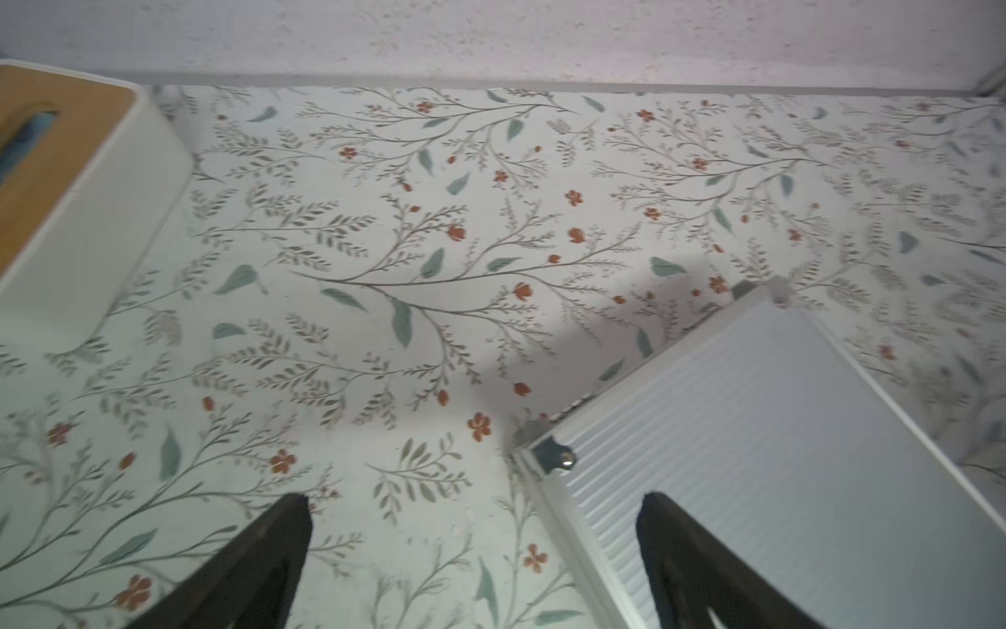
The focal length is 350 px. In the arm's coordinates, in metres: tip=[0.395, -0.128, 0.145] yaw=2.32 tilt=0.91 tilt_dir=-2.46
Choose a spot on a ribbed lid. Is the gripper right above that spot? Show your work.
Ribbed lid: at (789, 463)
Spot straight below the gripper: (466, 498)
Error right in the image ≈ 0.174 m
Error up in the image ≈ 0.015 m
Image right, in the arm's axes = (cos(yaw), sin(yaw)) = (cos(2.32), sin(2.32)) = (-0.681, 0.732)
Image up, in the arm's axes = (-sin(yaw), cos(yaw)) = (-0.732, -0.681)
Move = error right · image right + error up · image up = 0.174 · (-0.681, 0.732) + 0.015 · (-0.732, -0.681) = (-0.129, 0.117) m
New position = tip + move = (0.395, -0.128) + (-0.129, 0.117) = (0.266, -0.011) m
Length of the move = √((-0.129)² + 0.117²) = 0.174 m
Lined up (within 0.02 m)? 0.174 ≥ 0.02, so no
